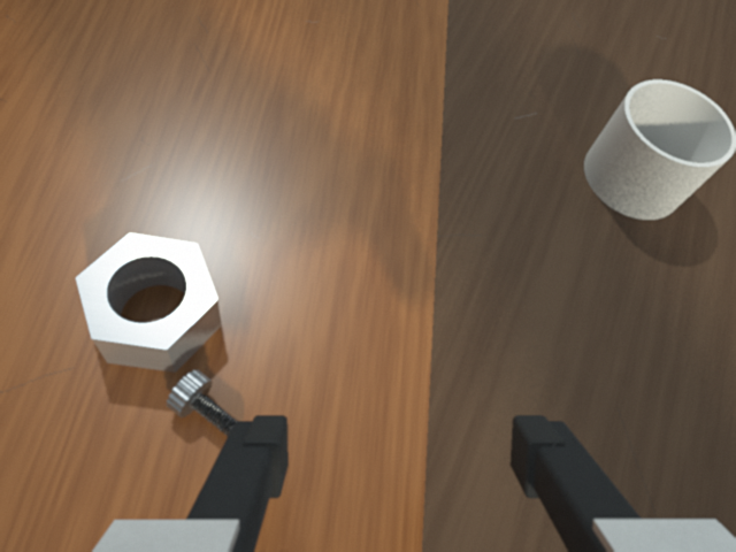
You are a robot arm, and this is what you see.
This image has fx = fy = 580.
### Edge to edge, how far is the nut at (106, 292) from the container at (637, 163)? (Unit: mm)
173mm

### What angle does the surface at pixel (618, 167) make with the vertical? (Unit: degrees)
1°

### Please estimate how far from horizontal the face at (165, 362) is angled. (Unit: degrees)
90°

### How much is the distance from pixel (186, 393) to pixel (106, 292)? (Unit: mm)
41mm

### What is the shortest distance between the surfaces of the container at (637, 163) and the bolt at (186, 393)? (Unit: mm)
182mm

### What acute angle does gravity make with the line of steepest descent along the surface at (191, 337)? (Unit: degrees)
0°

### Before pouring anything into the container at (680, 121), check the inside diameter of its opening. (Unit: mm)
44mm

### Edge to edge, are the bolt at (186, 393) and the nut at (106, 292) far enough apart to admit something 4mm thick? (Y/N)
Y

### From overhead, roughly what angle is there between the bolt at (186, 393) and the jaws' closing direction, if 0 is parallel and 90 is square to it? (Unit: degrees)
36°

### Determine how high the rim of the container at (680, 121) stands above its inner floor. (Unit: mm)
32mm

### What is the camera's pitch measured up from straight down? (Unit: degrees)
31°

